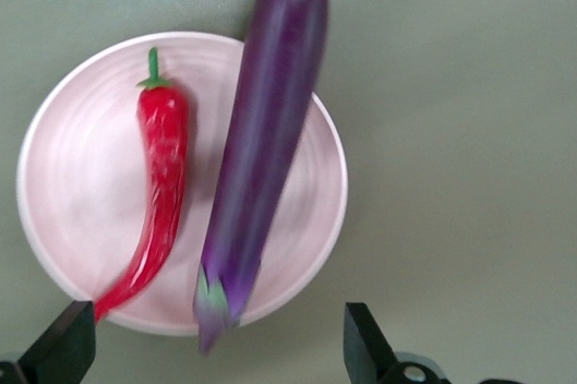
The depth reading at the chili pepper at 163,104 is 239mm.
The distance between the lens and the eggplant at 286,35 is 201mm.
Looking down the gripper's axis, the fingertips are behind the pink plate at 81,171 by 107mm.
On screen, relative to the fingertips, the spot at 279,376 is lower.
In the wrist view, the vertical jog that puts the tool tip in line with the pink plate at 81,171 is 40mm up.
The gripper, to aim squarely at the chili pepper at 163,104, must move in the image up.
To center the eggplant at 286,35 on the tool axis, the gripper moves 29mm to the right and 114mm up.
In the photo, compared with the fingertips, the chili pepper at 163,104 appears higher.
